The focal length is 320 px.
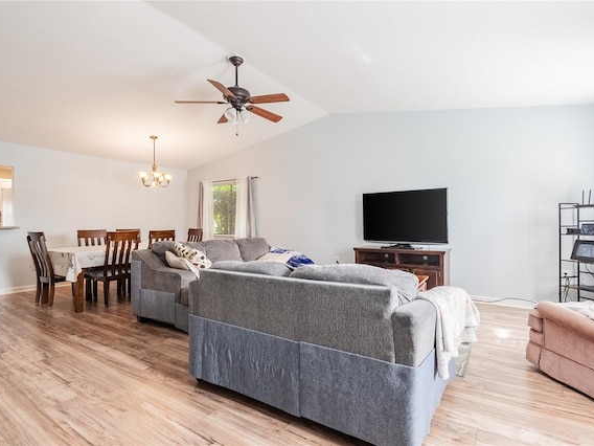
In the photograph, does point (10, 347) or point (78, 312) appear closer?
point (10, 347)

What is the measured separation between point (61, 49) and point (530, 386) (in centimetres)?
479

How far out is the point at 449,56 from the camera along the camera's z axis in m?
3.04

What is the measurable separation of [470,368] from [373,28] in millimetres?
2863

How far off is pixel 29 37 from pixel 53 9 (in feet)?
1.57

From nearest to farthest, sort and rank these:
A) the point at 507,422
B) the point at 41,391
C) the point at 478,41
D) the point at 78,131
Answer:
the point at 507,422 < the point at 41,391 < the point at 478,41 < the point at 78,131

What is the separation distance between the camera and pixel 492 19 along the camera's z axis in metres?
2.44

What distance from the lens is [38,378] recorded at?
90.9 inches

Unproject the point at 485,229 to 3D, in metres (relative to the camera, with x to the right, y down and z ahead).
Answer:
(2.55, 0.09, 4.28)

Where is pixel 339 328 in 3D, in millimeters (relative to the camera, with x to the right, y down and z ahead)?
(208, 514, 1573)

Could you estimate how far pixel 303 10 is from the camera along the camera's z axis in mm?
2652

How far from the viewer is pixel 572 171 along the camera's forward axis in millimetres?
3802

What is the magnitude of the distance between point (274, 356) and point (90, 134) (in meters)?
4.89

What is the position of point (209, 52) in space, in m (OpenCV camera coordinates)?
(-0.92, -1.80, 3.45)

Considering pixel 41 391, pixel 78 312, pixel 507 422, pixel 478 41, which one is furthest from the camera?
pixel 78 312

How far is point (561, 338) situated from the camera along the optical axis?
2123 mm

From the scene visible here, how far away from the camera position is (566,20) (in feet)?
7.67

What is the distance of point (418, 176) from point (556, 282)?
2159 mm

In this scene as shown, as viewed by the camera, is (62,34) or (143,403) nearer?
(143,403)

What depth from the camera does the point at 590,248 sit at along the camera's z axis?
3.47 meters

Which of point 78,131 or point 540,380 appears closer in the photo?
point 540,380

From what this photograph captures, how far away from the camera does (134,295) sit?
3572 millimetres

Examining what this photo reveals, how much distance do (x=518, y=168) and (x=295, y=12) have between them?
3.35 meters
